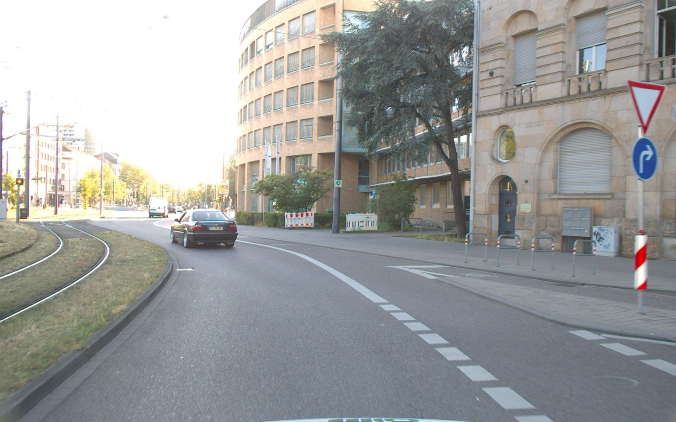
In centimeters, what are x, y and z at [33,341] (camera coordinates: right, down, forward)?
(-323, 133, 593)

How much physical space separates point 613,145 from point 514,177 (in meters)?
4.24

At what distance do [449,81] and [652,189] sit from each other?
11.3 metres

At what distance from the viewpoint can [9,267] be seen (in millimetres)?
12840

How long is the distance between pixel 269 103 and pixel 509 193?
149 ft

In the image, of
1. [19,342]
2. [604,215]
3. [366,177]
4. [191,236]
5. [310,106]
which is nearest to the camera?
[19,342]

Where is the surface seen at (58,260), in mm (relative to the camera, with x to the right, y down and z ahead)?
(-7406, 1305, 14762)

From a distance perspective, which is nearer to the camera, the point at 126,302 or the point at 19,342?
the point at 19,342

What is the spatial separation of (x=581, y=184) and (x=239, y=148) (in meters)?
60.1

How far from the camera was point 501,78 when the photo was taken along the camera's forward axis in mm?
23843

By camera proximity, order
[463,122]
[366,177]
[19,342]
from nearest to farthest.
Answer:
1. [19,342]
2. [463,122]
3. [366,177]

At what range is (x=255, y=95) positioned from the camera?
68.8 m

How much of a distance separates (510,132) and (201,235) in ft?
47.0

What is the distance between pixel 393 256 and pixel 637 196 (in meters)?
8.38

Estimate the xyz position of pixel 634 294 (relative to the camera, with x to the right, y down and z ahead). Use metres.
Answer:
(5.58, 1.59, 10.90)

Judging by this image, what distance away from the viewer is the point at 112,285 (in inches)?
397

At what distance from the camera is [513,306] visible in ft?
28.5

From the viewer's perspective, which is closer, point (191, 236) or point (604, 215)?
point (604, 215)

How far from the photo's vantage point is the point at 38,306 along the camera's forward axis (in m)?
8.00

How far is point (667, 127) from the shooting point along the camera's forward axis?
18112mm

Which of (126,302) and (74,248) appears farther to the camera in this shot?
(74,248)

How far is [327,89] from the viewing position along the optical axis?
5860cm

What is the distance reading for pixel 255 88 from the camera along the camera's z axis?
69.0 meters
